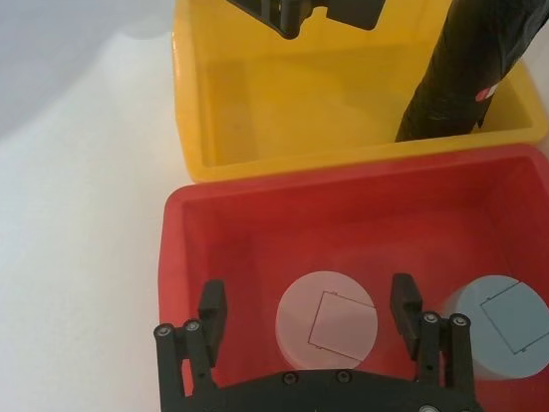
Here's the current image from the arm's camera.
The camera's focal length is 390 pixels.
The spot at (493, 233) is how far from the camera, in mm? 280 millimeters
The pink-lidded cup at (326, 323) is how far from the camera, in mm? 184 millimeters
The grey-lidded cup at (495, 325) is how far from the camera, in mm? 181 millimeters
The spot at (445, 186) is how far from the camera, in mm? 259 millimeters
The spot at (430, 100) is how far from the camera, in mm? 249 millimeters
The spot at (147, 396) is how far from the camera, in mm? 251 millimeters
